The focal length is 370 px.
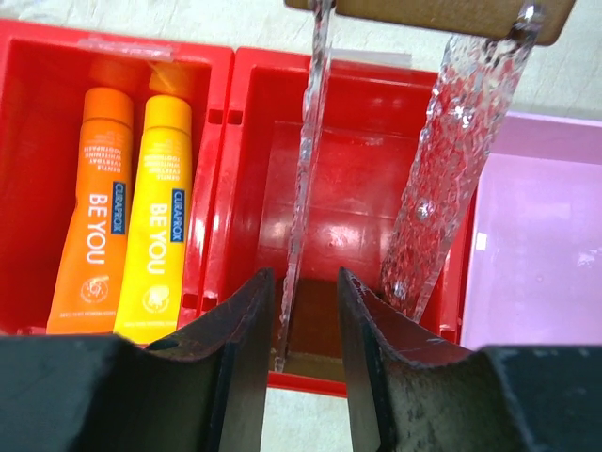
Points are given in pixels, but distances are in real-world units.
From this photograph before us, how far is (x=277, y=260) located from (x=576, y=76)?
240 mm

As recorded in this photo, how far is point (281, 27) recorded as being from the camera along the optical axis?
254mm

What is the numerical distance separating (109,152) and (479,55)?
8.02 inches

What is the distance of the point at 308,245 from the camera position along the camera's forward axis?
0.249 metres

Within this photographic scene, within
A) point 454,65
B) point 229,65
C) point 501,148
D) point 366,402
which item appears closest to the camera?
point 366,402

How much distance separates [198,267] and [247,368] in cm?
10.0

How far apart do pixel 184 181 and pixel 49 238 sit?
89 millimetres

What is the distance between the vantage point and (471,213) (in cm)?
17.6

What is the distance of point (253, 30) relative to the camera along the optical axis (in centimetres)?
25.5

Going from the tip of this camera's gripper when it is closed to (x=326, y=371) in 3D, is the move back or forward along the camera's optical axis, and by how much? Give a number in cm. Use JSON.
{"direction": "forward", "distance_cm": 4.4}

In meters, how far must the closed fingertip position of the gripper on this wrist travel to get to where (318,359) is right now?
0.063

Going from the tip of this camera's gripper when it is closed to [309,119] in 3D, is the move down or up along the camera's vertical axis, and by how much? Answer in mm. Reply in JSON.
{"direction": "up", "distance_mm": 54}

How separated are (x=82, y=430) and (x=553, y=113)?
0.998ft

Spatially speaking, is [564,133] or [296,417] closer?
[564,133]

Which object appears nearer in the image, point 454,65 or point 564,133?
point 454,65

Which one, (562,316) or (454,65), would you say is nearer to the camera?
(454,65)

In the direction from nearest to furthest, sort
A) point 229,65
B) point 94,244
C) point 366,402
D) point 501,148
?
1. point 366,402
2. point 229,65
3. point 94,244
4. point 501,148

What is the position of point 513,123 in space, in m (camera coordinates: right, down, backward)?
(0.106, -0.056, -0.189)

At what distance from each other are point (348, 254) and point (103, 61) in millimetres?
178

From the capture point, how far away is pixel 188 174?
0.227 metres

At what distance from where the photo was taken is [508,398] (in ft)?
0.100

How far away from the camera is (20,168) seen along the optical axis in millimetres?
195

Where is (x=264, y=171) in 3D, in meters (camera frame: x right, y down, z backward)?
(-0.028, -0.039, -0.240)

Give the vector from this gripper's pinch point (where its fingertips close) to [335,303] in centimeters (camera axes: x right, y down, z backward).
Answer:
(1.8, 2.5, -7.3)

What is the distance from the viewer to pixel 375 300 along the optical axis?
0.106 meters

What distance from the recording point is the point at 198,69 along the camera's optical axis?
0.595 feet

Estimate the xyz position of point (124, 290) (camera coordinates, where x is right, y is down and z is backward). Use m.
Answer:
(-0.106, 0.034, -0.211)
